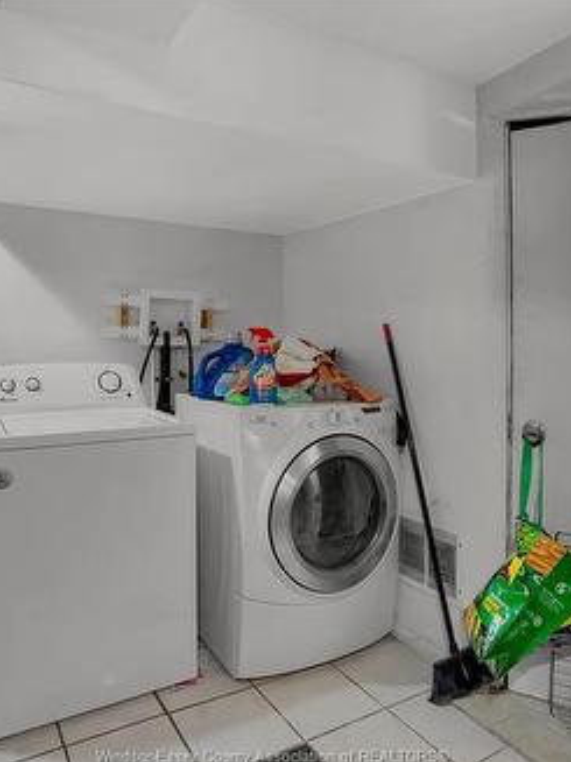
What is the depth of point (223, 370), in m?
2.482
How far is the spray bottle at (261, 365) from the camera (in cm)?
210.7
